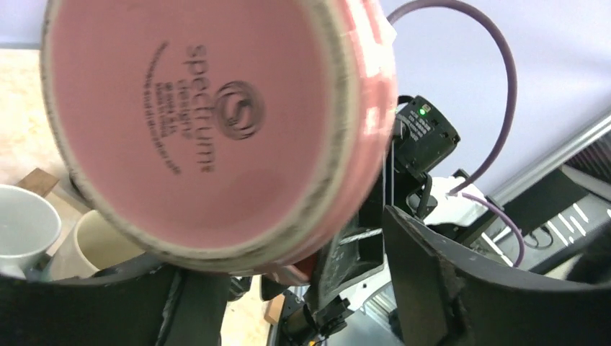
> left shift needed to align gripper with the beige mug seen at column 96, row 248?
Yes
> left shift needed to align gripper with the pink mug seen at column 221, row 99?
Yes
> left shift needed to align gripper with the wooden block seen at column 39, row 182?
Yes
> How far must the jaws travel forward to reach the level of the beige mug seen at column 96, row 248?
7.7 centimetres
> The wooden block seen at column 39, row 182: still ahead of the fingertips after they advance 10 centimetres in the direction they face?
Yes
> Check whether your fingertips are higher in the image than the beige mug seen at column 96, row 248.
Yes
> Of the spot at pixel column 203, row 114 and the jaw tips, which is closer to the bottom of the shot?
The jaw tips
